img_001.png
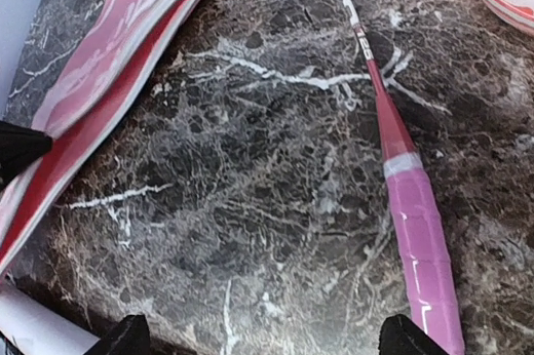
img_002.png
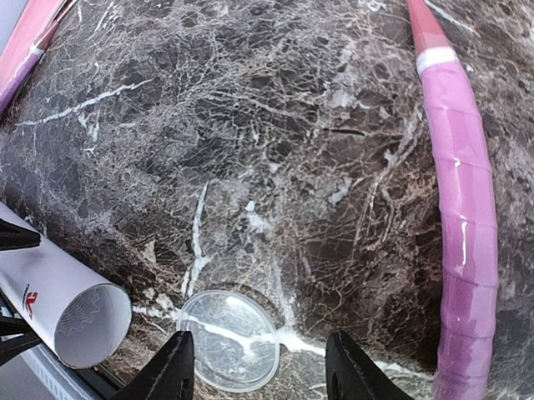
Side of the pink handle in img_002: right.
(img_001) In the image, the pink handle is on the right.
